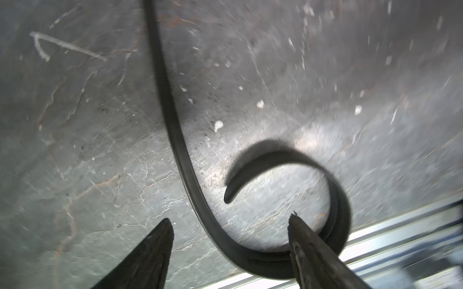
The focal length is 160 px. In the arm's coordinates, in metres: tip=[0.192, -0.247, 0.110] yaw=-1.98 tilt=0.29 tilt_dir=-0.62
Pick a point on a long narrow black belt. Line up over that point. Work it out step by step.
Long narrow black belt: pixel (270, 265)
Spot straight below the gripper: (226, 169)
Error right in the image ≈ 0.055 m
Error up in the image ≈ -0.117 m
Image right, in the arm's axes = (cos(yaw), sin(yaw)) = (cos(-1.98), sin(-1.98)) = (-0.398, -0.917)
Image up, in the arm's axes = (-sin(yaw), cos(yaw)) = (0.917, -0.398)
Move = error right × image right + error up × image up = 0.055 × (-0.398, -0.917) + (-0.117) × (0.917, -0.398) = (-0.129, -0.004) m
New position = tip + move = (0.192, -0.247) + (-0.129, -0.004) = (0.063, -0.251) m
Distance to move = √((-0.129)² + (-0.004)²) = 0.129 m
Lined up before the move (within 0.02 m)? 0.129 ≥ 0.02, so no
